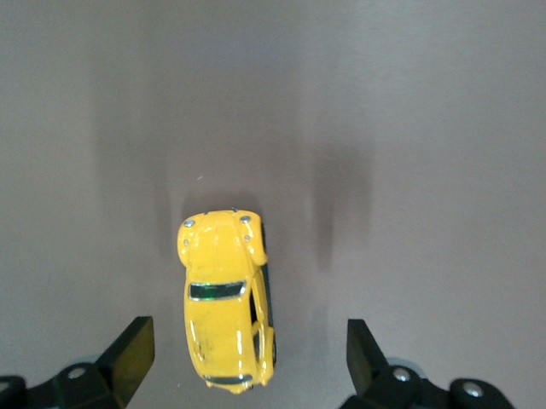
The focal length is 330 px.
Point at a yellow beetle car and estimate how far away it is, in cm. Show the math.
Position in the image: (230, 332)
Edges: (218, 210), (236, 392)
Size in the image = √((236 − 218)² + (392 − 210)²) = 183 px
Actual size ≈ 9.6 cm
Depth = focal length × actual size ÷ size in the image = 330 × 9.6 ÷ 183 = 17.3 cm
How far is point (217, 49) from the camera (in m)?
0.18
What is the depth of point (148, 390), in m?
0.21
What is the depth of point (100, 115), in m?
0.19
